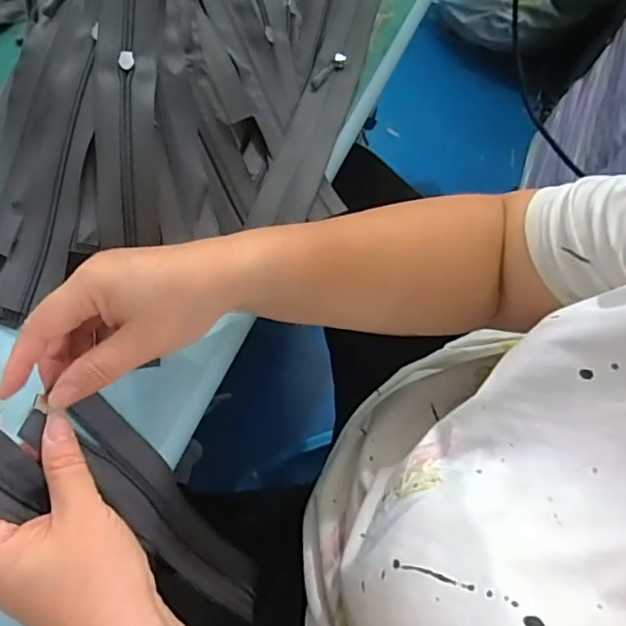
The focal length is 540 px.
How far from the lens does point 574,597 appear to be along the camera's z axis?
22.8 cm

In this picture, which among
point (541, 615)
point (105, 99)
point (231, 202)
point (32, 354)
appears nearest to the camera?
point (541, 615)

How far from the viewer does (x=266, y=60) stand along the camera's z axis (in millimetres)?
413

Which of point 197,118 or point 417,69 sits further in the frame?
point 417,69

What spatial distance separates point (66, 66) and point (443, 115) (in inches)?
50.03

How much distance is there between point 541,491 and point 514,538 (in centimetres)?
3.2

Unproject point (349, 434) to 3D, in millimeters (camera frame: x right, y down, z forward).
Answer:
(24, 96, 451)

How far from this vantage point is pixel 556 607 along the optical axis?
0.226 meters

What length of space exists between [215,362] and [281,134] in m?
0.181

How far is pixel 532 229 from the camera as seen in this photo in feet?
1.132

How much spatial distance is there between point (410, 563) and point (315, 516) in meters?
0.169

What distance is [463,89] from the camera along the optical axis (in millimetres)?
1474

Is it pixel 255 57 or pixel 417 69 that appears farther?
pixel 417 69

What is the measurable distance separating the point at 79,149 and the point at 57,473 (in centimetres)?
20.4

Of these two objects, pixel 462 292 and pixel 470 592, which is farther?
pixel 462 292

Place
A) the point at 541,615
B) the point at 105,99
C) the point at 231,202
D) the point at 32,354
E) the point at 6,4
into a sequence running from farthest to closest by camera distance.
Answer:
the point at 6,4
the point at 231,202
the point at 105,99
the point at 32,354
the point at 541,615

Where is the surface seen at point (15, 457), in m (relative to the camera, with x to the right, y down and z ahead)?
(-0.153, 0.073, 0.258)

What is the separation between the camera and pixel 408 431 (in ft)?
1.389

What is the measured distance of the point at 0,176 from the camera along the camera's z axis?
0.346 metres

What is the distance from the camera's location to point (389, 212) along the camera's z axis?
36.4 cm

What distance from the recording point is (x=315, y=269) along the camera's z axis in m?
0.310

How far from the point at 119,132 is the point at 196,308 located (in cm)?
14.4

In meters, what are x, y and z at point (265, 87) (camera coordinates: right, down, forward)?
(-0.040, -0.178, 0.409)
